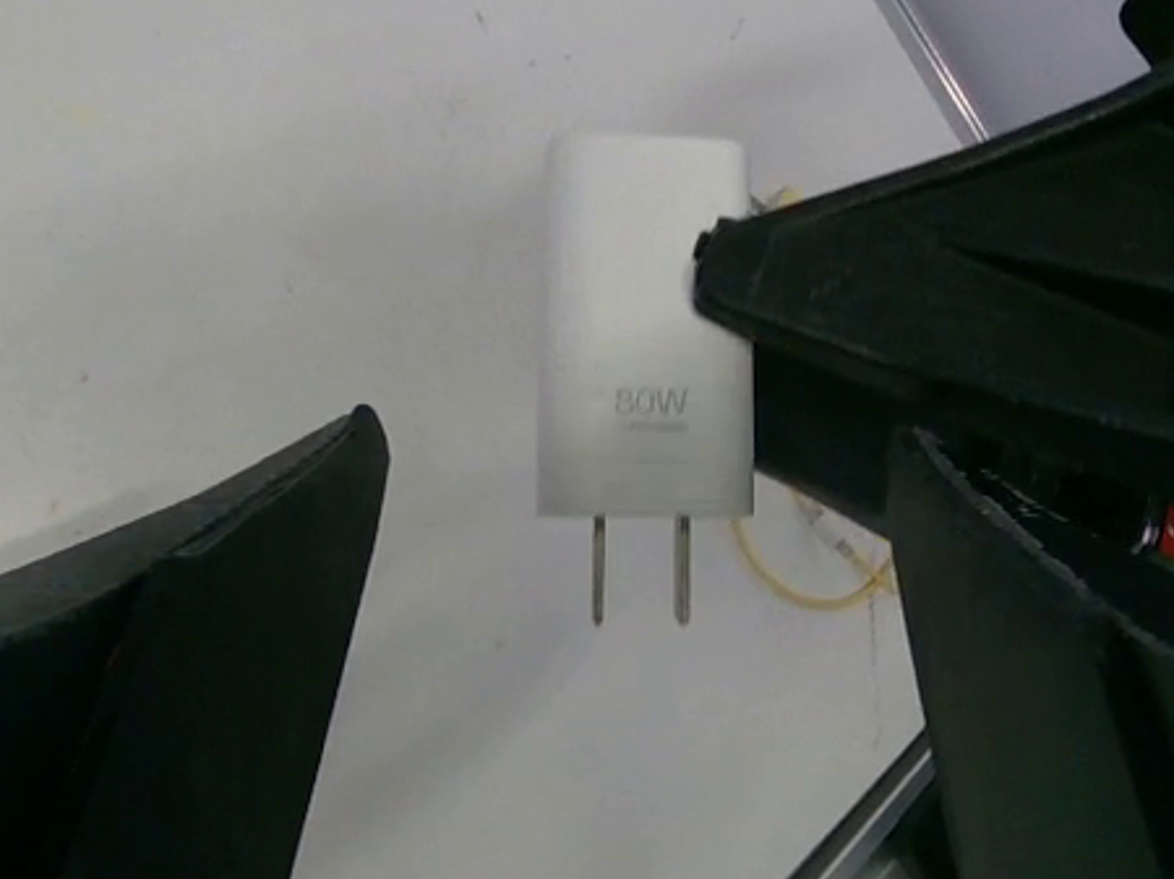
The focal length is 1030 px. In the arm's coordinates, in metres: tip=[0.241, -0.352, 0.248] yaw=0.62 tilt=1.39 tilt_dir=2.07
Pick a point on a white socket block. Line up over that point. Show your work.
White socket block: pixel (645, 384)
Where the gripper would land: (634, 446)
Gap right in the image ≈ -0.005 m
Gap up in the image ≈ 0.006 m
Image right, in the arm's axes = (cos(yaw), sin(yaw)) = (cos(0.62), sin(0.62)) = (0.814, 0.581)
Image up, in the arm's axes = (-sin(yaw), cos(yaw)) = (-0.581, 0.814)
Move = gap right × image right + gap up × image up = -0.005 × (0.814, 0.581) + 0.006 × (-0.581, 0.814) = (-0.008, 0.002) m
Goal = tip + move = (0.241, -0.352) + (-0.008, 0.002) = (0.233, -0.350) m
Length of the move = √((-0.008)² + 0.002²) = 0.008 m
Lined up before moving (within 0.02 m)? 0.008 < 0.02, so yes
